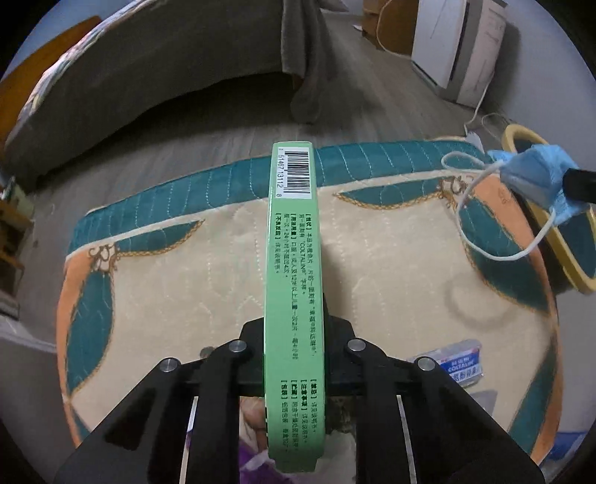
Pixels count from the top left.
(1) Identify whichever of the spot at pixel x=150, y=214 and the small pack at x=460, y=359 lies farther from the camera.
Solution: The spot at pixel x=150, y=214 is deeper.
(2) Identify whichever of the mat at x=390, y=268 and the barcode at x=297, y=172 lies farther from the camera.
Solution: The mat is deeper.
(3) Identify whichever of the box at x=292, y=297 and the spot at pixel x=174, y=352 lies farther from the camera.
Solution: The spot at pixel x=174, y=352 is deeper.
(4) Identify whichever of the spot at pixel x=297, y=195 and the spot at pixel x=213, y=298 lies farther from the camera.
Solution: The spot at pixel x=213, y=298 is deeper.
(5) Identify whichever of the spot at pixel x=297, y=169 and the spot at pixel x=224, y=310 lies farther from the camera.
Solution: The spot at pixel x=224, y=310 is deeper.
